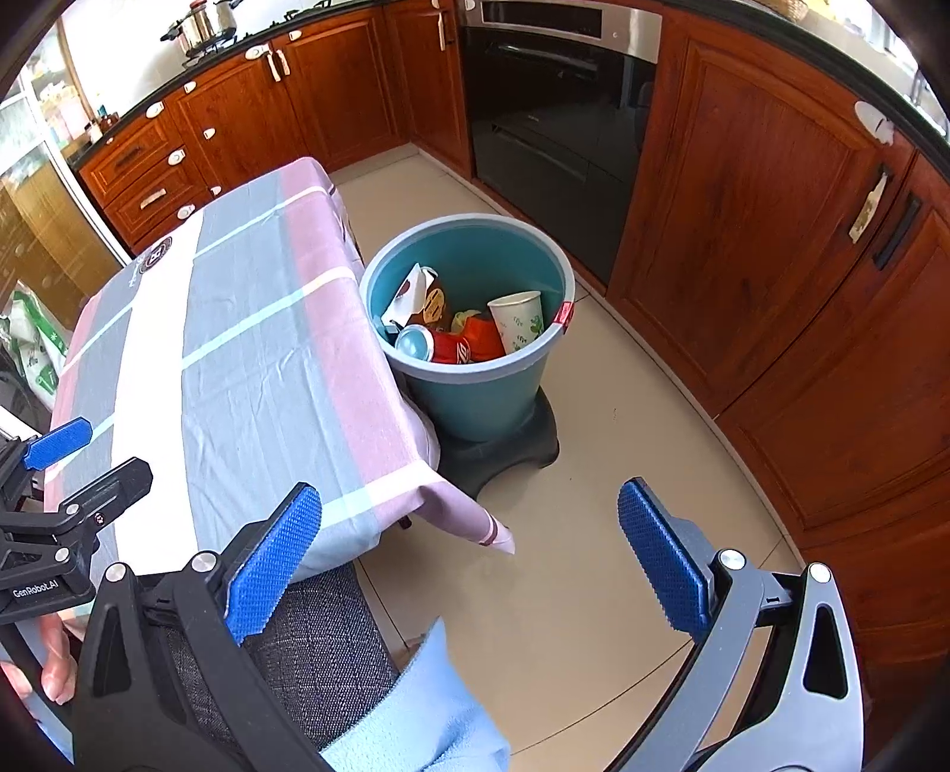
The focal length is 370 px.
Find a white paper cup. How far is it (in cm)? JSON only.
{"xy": [516, 315], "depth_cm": 43.1}
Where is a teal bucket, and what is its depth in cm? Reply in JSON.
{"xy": [483, 258], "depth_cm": 47.0}
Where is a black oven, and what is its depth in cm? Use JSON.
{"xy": [559, 79], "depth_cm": 49.1}
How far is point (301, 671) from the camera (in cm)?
19.4
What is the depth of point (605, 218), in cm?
64.6
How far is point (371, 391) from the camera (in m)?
0.26
